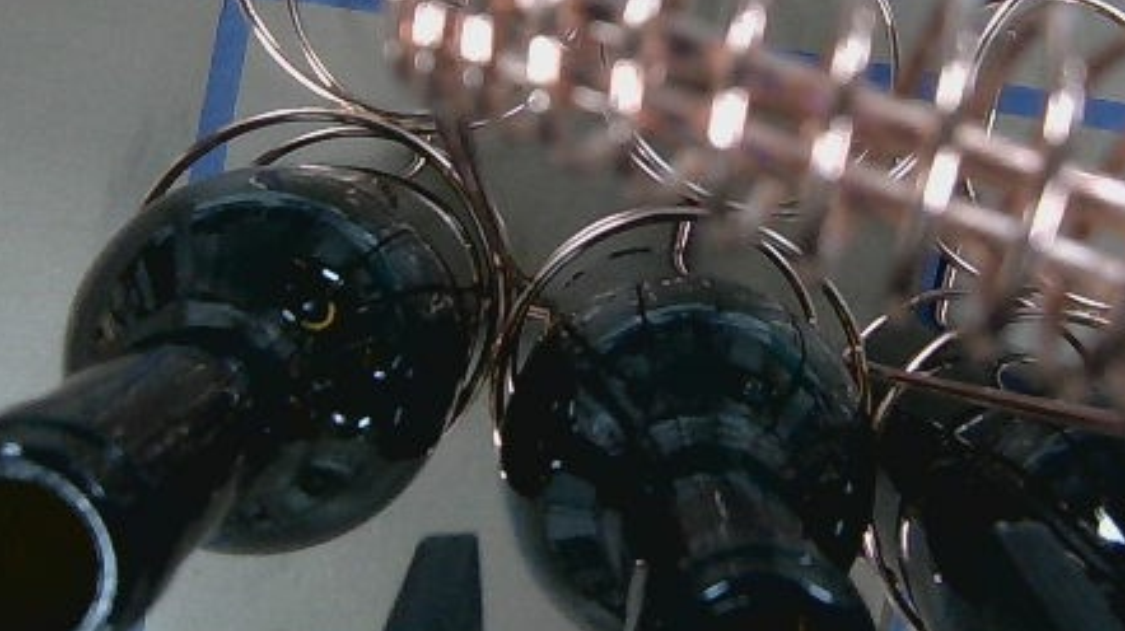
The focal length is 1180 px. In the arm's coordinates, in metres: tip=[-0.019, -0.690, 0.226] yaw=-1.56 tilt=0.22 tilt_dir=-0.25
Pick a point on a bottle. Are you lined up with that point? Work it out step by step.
Bottle: at (271, 329)
Where the gripper would land: (731, 584)
Offset right in the image ≈ -0.070 m
Offset up in the image ≈ 0.035 m
Image right, in the arm's axes = (cos(yaw), sin(yaw)) = (cos(-1.56), sin(-1.56)) = (0.011, -1.000)
Image up, in the arm's axes = (-sin(yaw), cos(yaw)) = (1.000, 0.011)
Move = offset right × image right + offset up × image up = -0.070 × (0.011, -1.000) + 0.035 × (1.000, 0.011) = (0.034, 0.070) m
New position = tip + move = (-0.019, -0.690) + (0.034, 0.070) = (0.015, -0.620) m
Distance to move = √(0.034² + 0.070²) = 0.078 m
Lined up (within 0.02 m)? 0.078 ≥ 0.02, so no
